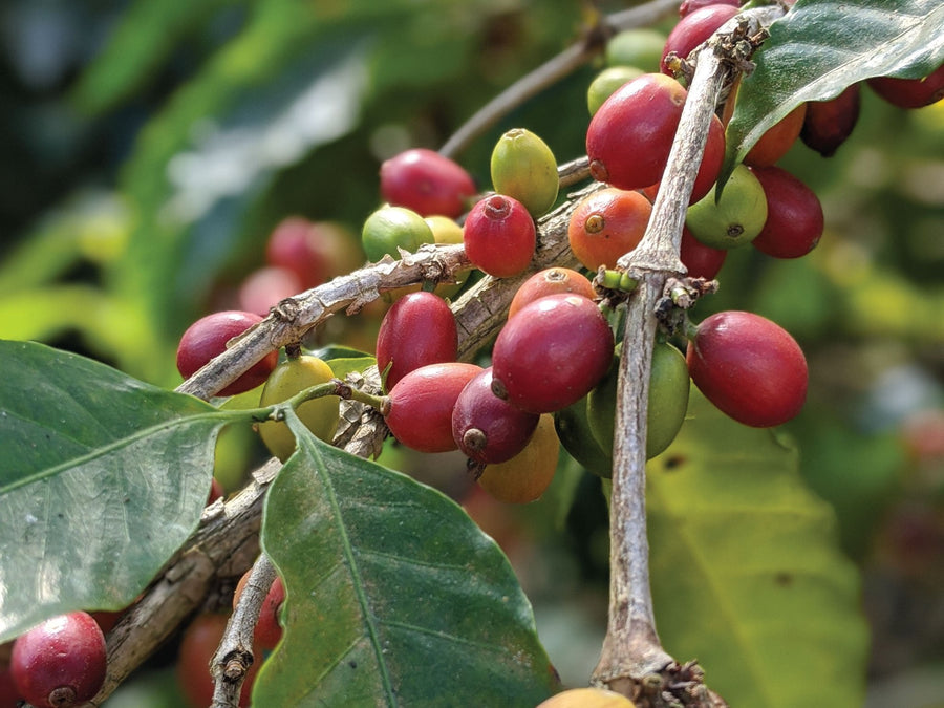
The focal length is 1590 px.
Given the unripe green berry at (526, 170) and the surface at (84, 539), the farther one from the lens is the unripe green berry at (526, 170).
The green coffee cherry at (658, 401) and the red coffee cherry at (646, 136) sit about 4 cm from each other.
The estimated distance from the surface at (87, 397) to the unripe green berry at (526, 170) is 7 cm.
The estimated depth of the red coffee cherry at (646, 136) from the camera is 22 cm.
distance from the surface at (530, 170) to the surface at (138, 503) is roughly 8 cm
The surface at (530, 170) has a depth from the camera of 23 cm.
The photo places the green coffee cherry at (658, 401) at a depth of 20 cm.
